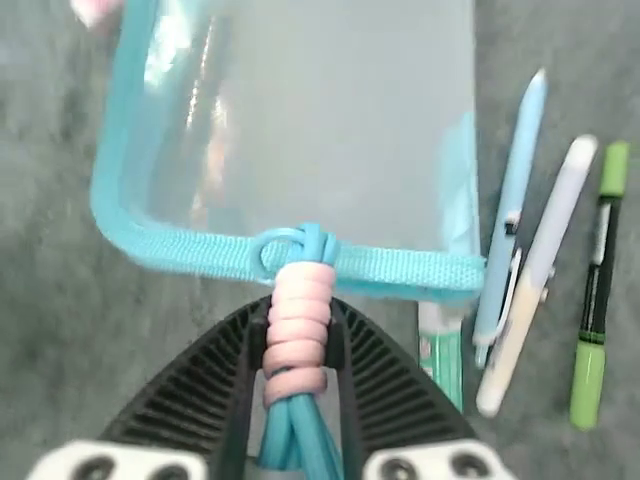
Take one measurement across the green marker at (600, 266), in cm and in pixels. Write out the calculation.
True size: about 14.3 cm
Endpoints: (582, 429), (615, 143)
Apparent size = sqrt((615 - 582)^2 + (429 - 143)^2) = 288 px
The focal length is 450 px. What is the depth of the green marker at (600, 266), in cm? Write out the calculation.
Depth = focal length * true size / apparent size = 450 * 14.3 / 288 = 22.3 cm
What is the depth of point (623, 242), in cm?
23.2
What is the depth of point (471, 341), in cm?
22.8
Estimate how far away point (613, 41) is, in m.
0.23
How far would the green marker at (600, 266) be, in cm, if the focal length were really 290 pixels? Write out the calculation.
Depth = focal length * true size / apparent size = 290 * 14.3 / 288 = 14.4 cm
